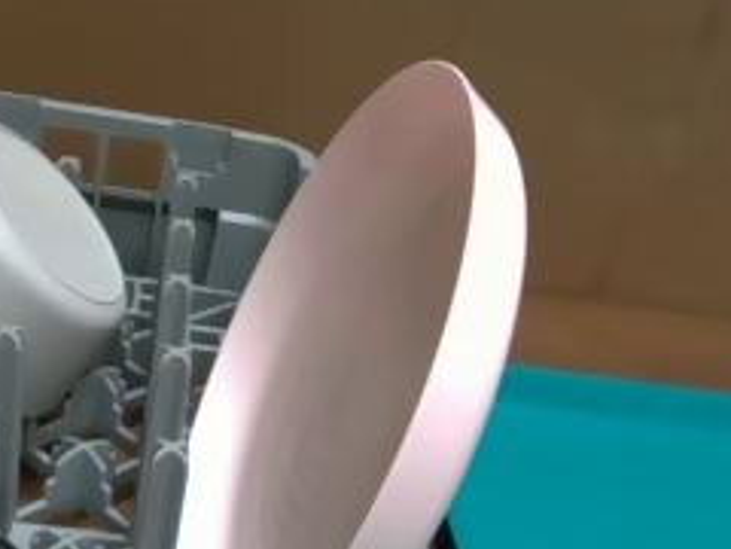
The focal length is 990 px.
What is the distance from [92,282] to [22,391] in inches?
1.88

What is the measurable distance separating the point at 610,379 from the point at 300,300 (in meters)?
0.247

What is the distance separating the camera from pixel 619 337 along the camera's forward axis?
2.091 feet

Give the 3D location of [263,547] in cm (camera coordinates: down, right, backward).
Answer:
(8.2, -3.1, -29.1)

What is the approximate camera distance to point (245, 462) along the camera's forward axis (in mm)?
328

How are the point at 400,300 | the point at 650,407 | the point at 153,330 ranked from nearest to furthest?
1. the point at 400,300
2. the point at 153,330
3. the point at 650,407

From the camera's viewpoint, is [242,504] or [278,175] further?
[278,175]

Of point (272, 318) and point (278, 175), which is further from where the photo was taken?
point (278, 175)

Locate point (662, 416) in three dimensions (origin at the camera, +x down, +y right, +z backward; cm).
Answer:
(7.6, 15.4, -53.9)

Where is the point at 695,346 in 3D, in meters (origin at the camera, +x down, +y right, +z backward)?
(0.047, 0.204, -0.649)

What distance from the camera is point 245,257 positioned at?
511mm

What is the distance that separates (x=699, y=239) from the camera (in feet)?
2.238

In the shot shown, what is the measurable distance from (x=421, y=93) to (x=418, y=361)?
77 millimetres

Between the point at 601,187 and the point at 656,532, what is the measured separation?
26.7 cm

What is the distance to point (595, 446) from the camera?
498 mm

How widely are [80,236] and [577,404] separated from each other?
0.280 m

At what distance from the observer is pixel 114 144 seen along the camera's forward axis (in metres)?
0.488

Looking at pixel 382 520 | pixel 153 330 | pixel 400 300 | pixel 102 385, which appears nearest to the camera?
pixel 382 520

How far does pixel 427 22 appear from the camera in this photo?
584 mm

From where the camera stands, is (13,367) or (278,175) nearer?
(13,367)

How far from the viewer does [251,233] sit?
507mm

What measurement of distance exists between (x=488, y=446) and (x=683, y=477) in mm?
99

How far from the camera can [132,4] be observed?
54.9 cm
